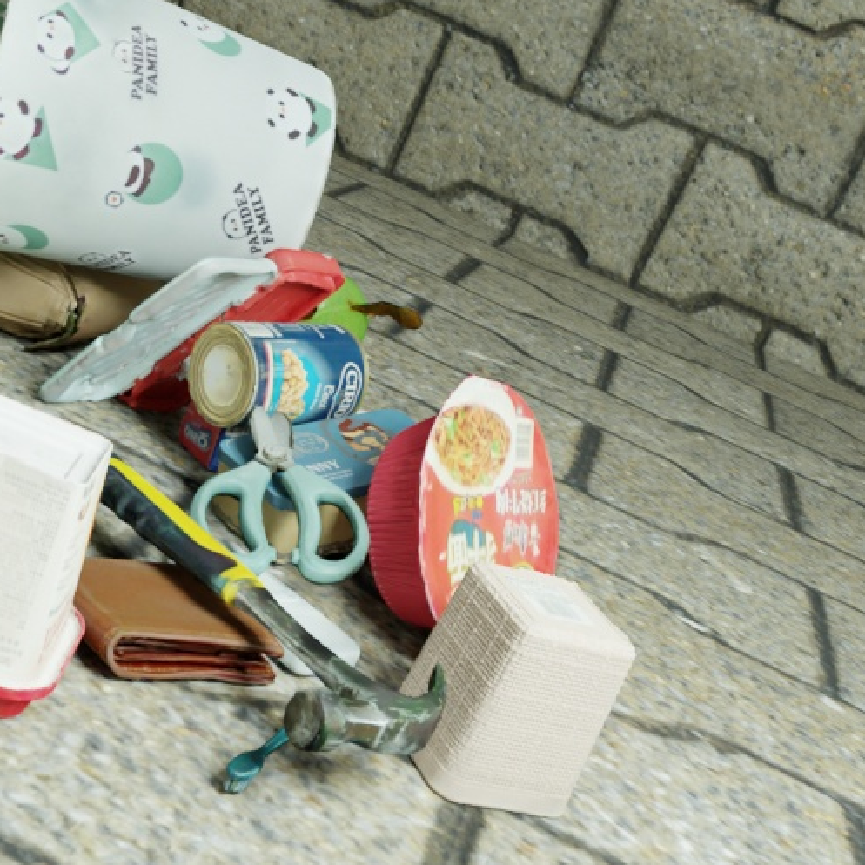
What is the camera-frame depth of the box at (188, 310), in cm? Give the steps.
Opposite edges: (40, 396), (341, 272)
True size across the line of sight ≈ 23.8 cm
Size in the image = √((341 - 40)² + (396 - 272)²) = 326 px
Focal length ≈ 1600 px
Distance = focal length × true size / size in the image = 1600 × 23.8 / 326 = 116.8 cm
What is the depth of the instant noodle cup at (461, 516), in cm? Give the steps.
Opposite edges: (508, 385), (410, 623)
True size across the line of sight ≈ 17.0 cm
Size in the image = √((508 - 410)² + (623 - 385)²) = 257 px
Distance = focal length × true size / size in the image = 1600 × 17.0 / 257 = 105.8 cm
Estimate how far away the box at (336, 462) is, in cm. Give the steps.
Opposite edges: (218, 449), (414, 420)
True size across the line of sight ≈ 13.8 cm
Size in the image = √((414 - 218)² + (449 - 420)²) = 198 px
Distance = focal length × true size / size in the image = 1600 × 13.8 / 198 = 111.5 cm
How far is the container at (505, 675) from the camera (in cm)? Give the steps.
Opposite edges: (560, 577), (456, 803)
True size across the line of sight ≈ 13.9 cm
Size in the image = √((560 - 456)² + (803 - 577)²) = 249 px
Distance = focal length × true size / size in the image = 1600 × 13.9 / 249 = 89.3 cm
